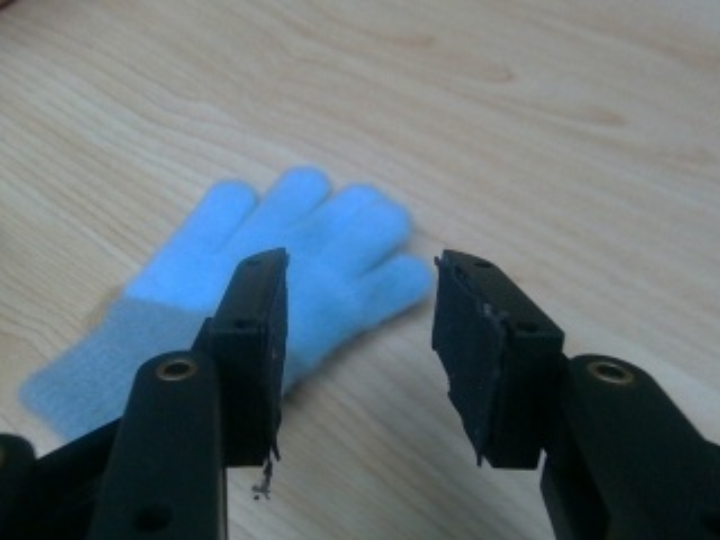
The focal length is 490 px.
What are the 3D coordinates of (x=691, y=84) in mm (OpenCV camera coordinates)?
(146, -82, 230)

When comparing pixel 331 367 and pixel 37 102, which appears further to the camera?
pixel 37 102

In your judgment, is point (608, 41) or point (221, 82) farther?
point (608, 41)

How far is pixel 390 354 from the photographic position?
0.163 meters

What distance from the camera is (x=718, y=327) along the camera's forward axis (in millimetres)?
172

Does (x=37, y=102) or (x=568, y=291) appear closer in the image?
(x=568, y=291)

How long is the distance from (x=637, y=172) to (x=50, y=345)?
9.07 inches

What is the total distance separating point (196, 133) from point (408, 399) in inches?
5.56

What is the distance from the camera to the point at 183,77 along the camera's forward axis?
0.223 metres

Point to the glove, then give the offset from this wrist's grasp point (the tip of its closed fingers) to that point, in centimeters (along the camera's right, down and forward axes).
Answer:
(329, 280), offset (-0.8, -0.3, 4.8)

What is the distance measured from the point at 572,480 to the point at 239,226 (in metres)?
0.140

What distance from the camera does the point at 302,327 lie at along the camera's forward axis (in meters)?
0.153

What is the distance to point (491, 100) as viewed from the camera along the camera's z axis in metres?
0.222

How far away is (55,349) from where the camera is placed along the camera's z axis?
0.158 m

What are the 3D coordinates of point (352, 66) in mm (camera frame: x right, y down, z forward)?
(-4, -96, 230)

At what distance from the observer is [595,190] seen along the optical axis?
7.83 inches

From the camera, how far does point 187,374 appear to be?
68 mm

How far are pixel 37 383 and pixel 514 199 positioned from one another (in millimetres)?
177
